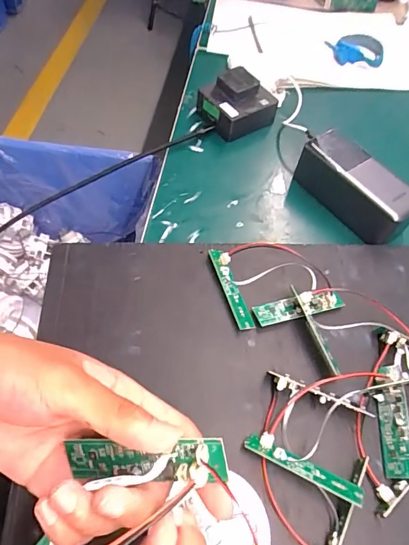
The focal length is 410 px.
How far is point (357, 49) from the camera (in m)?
0.553
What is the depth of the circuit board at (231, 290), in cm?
36.9
